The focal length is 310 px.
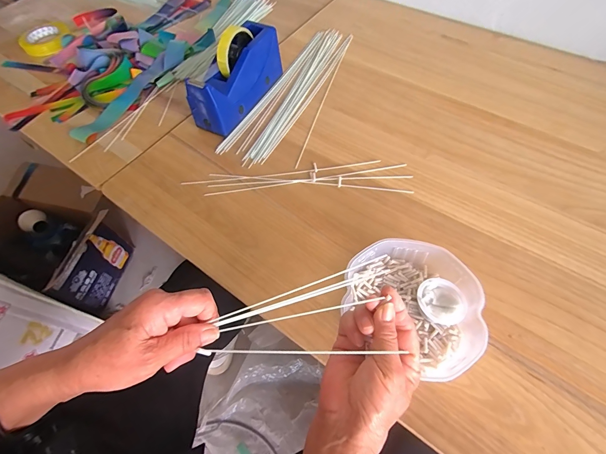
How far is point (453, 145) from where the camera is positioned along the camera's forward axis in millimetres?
517

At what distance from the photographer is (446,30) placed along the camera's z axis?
67.2 centimetres

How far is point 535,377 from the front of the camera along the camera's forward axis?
0.348 metres

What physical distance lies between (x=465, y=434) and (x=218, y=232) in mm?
390

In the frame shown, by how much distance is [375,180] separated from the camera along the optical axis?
1.602 feet

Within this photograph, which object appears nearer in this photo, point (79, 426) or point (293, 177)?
point (79, 426)

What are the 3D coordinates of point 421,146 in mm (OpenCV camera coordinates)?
(201, -136, 524)

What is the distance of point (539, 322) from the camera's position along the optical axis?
0.376 m

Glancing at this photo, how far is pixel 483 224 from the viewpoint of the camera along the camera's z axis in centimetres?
44.7

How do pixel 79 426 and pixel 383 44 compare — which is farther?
pixel 383 44

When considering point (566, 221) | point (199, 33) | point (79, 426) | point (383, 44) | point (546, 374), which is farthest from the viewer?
point (199, 33)

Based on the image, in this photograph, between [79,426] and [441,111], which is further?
[441,111]

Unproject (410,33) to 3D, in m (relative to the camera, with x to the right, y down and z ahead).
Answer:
(0.235, -0.424, 0.677)

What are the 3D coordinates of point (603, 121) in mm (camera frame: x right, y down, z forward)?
(512, -180, 526)

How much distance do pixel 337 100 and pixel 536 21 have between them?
45.6 cm

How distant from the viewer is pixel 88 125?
579 millimetres

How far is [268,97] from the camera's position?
598 mm

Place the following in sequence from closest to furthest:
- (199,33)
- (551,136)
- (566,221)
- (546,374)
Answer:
(546,374) < (566,221) < (551,136) < (199,33)

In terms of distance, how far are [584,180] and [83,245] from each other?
99.5 centimetres

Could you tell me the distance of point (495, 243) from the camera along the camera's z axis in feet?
1.413

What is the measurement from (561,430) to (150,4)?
114.0 cm

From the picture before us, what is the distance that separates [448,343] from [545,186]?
30.6cm

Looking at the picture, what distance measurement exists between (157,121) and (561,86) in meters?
0.763
